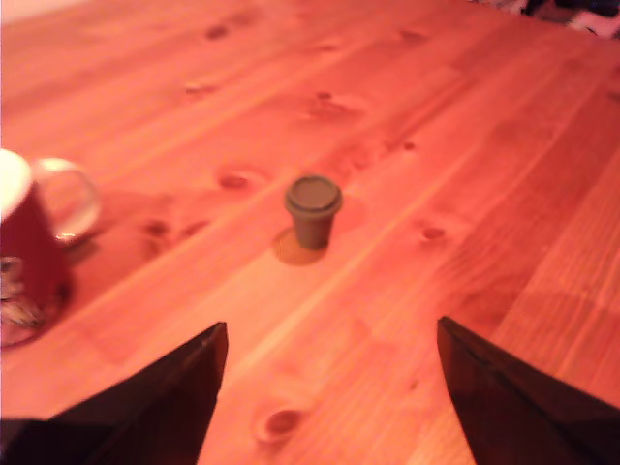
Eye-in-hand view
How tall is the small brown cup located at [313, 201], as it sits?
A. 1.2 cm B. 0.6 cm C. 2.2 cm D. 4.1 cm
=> D
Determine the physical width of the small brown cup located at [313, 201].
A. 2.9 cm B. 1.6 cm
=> A
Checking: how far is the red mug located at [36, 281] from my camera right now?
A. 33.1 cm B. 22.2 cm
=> B
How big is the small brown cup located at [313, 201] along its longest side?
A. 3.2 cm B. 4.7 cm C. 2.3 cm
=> B
